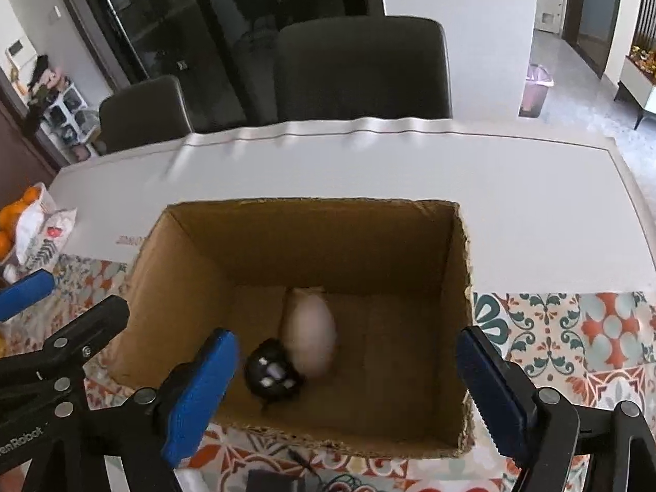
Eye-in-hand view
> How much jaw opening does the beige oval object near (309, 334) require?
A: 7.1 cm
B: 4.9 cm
B
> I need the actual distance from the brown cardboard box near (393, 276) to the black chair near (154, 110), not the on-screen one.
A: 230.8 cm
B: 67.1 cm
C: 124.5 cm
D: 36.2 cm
B
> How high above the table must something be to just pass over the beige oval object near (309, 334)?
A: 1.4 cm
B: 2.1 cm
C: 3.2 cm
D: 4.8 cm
D
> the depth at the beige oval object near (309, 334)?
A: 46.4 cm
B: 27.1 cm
B
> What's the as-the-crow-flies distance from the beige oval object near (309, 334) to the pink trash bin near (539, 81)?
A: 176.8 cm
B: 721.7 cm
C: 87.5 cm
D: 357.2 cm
A
